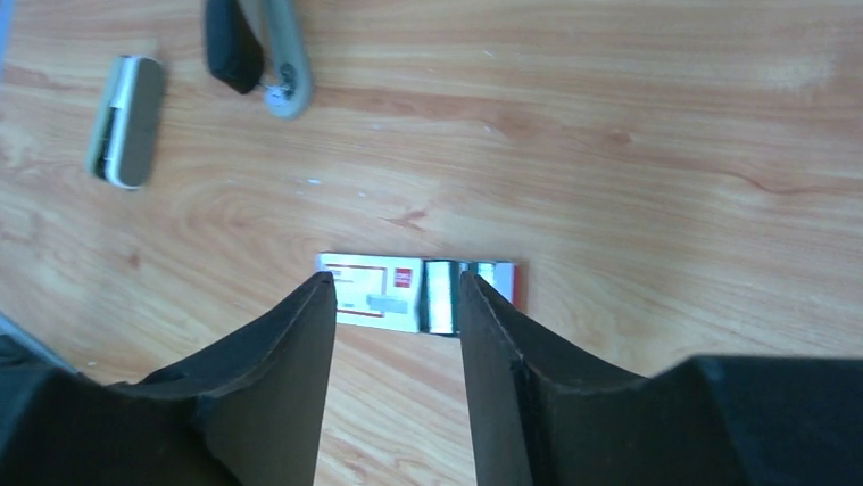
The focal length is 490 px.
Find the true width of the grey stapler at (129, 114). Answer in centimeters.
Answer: 4.9 centimeters
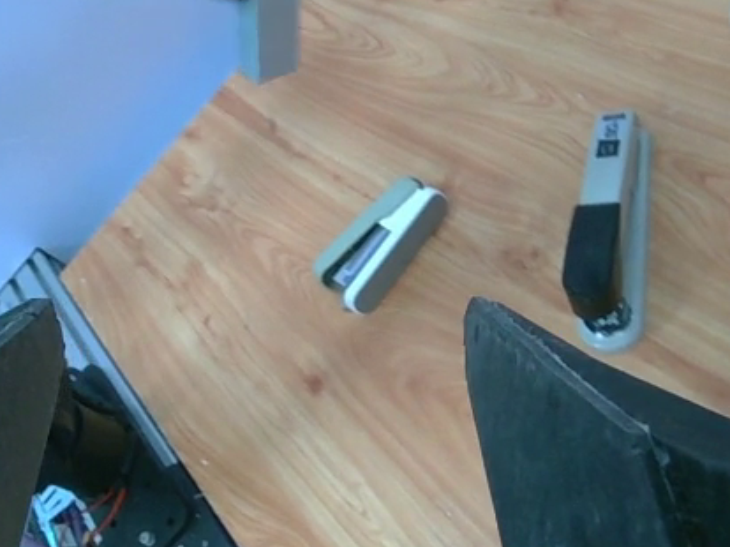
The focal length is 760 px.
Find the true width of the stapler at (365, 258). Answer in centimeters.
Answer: 5.0 centimeters
